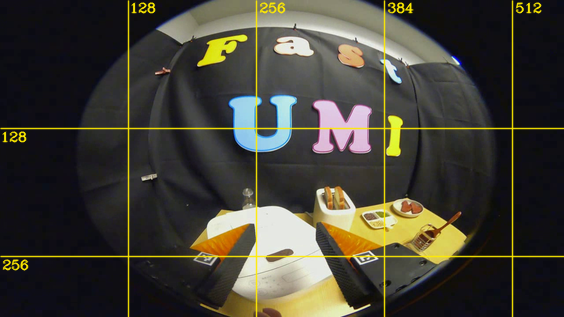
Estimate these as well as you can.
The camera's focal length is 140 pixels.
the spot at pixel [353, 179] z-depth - 28.6 inches
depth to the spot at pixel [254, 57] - 22.4 inches
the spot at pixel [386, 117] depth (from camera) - 26.6 inches
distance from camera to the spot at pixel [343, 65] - 24.1 inches
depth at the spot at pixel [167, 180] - 24.7 inches
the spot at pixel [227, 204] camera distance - 28.0 inches
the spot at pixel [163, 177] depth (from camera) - 24.1 inches
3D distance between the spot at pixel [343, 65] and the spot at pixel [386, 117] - 17.9 inches
